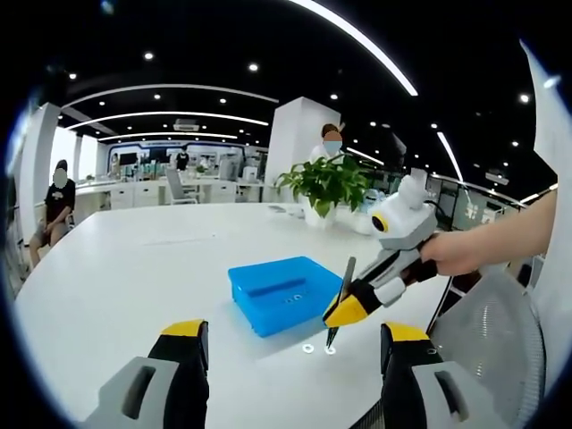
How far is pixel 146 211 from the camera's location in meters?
0.736

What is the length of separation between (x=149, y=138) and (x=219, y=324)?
6097 mm

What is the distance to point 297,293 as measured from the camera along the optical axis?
34.6 centimetres

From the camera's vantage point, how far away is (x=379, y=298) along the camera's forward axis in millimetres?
180

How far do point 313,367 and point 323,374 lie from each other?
16 millimetres

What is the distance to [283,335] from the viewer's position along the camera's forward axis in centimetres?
24.3

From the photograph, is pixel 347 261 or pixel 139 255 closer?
pixel 139 255

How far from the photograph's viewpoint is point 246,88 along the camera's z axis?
8.859 ft

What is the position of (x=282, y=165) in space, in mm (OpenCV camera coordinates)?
(-243, -1189, 3164)

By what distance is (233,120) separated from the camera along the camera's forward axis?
4.255 meters

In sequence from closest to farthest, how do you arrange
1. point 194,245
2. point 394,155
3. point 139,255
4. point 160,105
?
1. point 139,255
2. point 194,245
3. point 394,155
4. point 160,105

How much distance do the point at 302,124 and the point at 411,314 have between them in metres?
3.222

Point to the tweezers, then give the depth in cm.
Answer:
(348, 278), 22.0 cm

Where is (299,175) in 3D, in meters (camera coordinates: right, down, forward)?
(0.013, -0.240, 0.760)

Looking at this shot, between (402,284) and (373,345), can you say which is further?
(373,345)

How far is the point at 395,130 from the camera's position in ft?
10.871

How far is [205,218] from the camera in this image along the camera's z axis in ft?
2.449

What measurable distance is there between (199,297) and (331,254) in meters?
0.390
